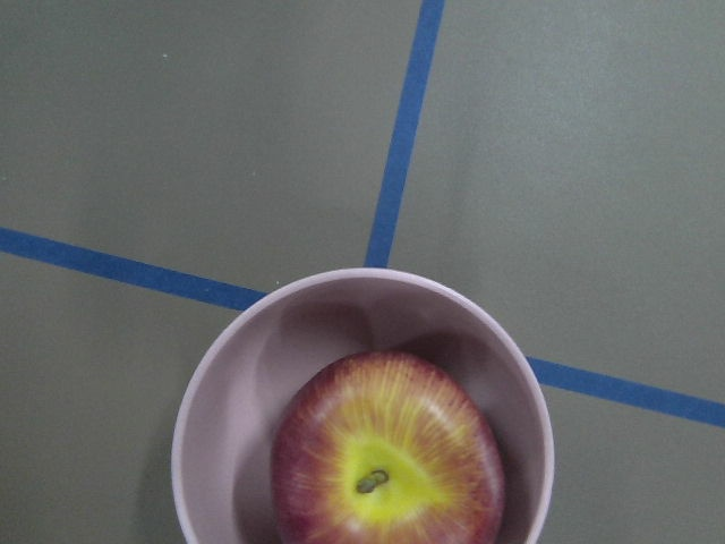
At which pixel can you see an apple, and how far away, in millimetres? [385, 455], 171 millimeters
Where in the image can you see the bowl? [228, 353]
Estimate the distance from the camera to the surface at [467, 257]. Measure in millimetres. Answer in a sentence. The depth is 227 millimeters.
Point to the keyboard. There isn't a keyboard in this view.
